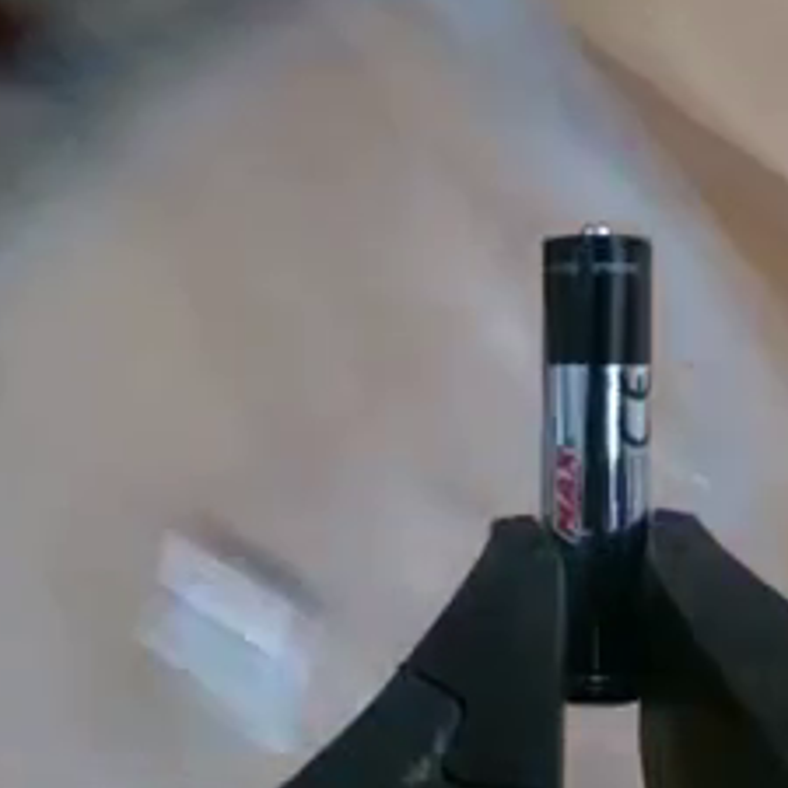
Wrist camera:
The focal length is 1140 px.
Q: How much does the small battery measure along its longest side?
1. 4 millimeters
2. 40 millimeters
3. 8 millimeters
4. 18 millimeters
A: 2. 40 millimeters
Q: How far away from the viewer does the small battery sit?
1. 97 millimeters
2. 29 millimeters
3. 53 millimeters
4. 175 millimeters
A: 1. 97 millimeters
